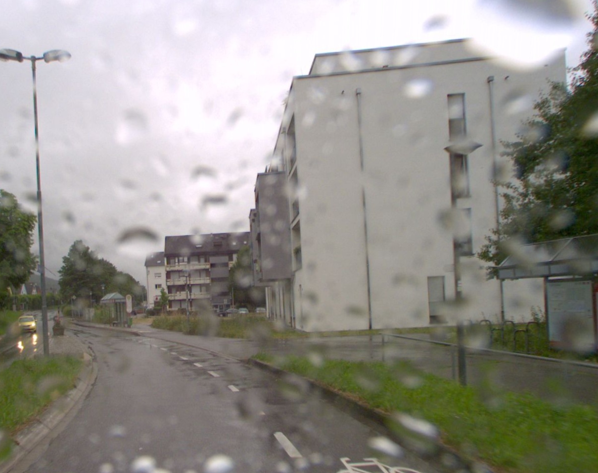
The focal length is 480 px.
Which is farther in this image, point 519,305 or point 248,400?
point 519,305

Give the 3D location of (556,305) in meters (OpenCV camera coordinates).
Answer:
(6.57, 1.96, 14.89)

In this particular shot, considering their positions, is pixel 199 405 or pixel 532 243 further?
pixel 532 243

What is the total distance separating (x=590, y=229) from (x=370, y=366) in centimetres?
838

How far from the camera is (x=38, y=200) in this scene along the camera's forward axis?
1135cm

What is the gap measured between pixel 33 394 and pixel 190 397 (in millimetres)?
2605

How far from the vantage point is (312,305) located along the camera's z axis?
2603 cm

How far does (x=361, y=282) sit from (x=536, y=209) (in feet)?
40.6

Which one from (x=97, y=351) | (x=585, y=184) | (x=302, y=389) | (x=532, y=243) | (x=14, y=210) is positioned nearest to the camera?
(x=302, y=389)

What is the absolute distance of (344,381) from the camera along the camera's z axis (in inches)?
323

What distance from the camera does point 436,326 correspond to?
2647 cm

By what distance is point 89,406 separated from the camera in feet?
23.0

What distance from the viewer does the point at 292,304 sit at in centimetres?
3193

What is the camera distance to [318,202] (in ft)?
87.8

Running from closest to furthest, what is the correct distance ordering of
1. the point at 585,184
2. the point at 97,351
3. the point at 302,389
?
the point at 302,389 → the point at 585,184 → the point at 97,351

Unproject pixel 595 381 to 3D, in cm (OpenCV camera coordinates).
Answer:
(566, 293, 1107)

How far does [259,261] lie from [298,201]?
779cm

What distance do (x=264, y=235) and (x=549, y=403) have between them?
26.3m

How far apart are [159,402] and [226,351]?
360 inches

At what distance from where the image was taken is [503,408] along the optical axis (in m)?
5.78

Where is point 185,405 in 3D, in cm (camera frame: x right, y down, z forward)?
(-178, 261, 714)

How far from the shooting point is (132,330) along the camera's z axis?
110 feet

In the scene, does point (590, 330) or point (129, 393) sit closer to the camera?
point (129, 393)
